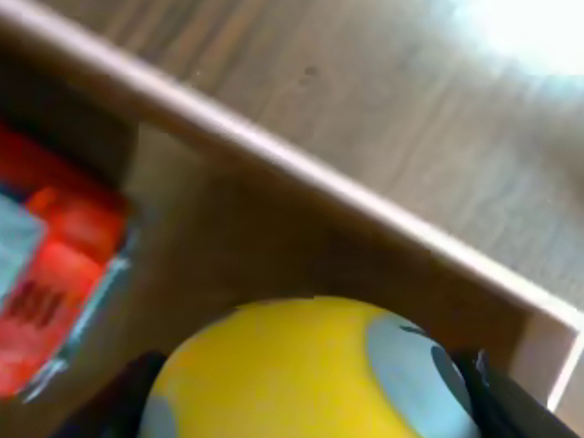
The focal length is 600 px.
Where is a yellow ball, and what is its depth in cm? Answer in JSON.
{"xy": [305, 387], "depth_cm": 7.2}
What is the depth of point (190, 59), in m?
0.181
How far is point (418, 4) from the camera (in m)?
0.202
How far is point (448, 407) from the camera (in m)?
0.075
